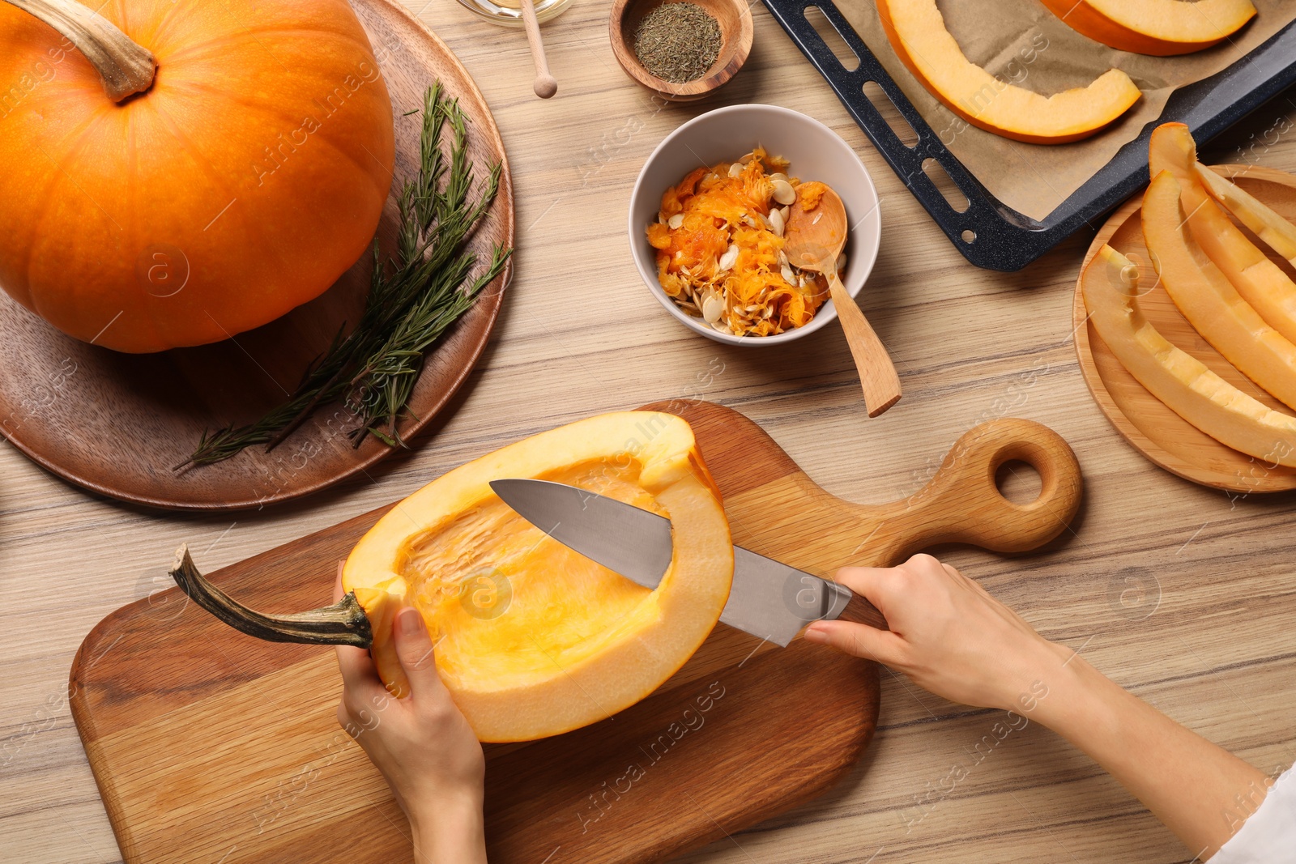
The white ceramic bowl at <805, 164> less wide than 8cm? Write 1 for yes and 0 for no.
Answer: 0
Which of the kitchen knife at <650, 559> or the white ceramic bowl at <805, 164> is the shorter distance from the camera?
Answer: The kitchen knife.
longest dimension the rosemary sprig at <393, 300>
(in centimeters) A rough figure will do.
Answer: About 24cm.
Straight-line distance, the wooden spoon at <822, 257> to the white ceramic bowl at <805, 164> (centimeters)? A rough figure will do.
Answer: About 6cm.
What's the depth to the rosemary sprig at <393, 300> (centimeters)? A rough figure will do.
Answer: About 54cm.
